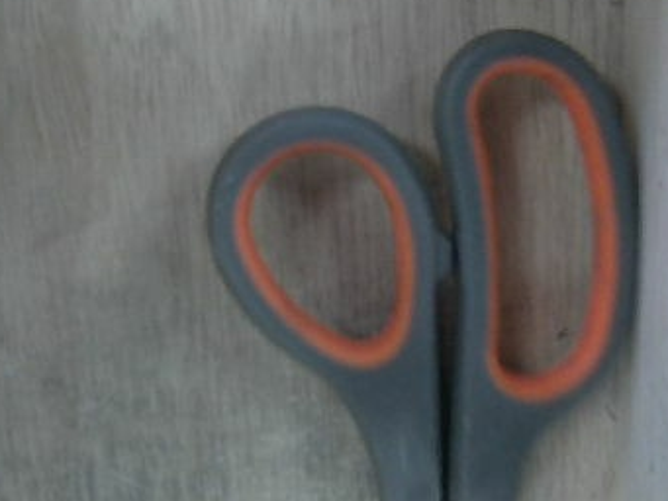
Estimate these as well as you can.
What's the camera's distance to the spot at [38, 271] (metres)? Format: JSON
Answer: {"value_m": 0.182}
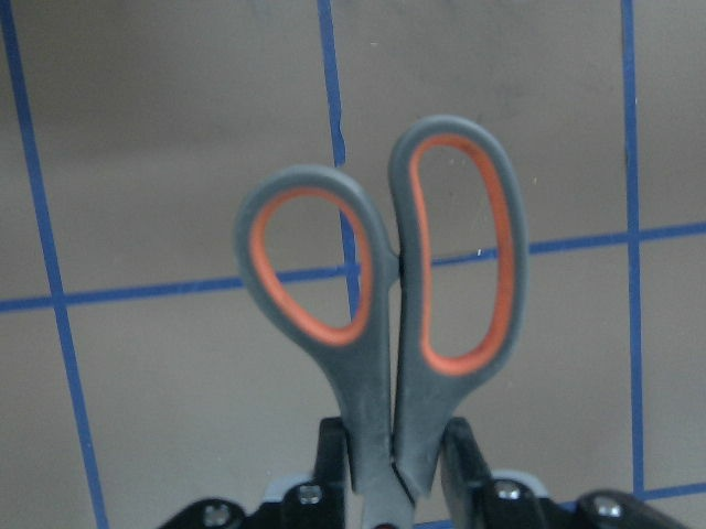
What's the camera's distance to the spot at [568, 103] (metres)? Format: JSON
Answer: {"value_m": 0.412}
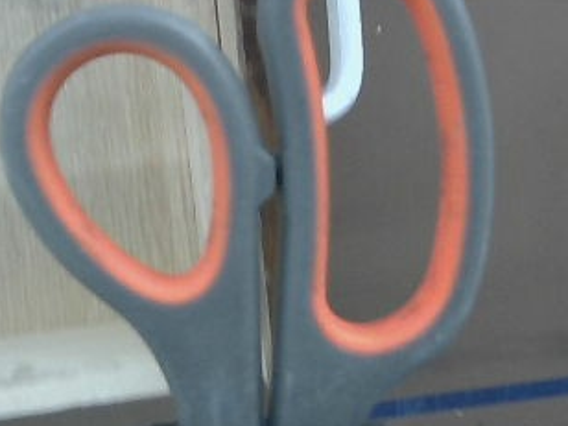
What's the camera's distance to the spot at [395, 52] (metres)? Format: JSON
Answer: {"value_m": 0.425}
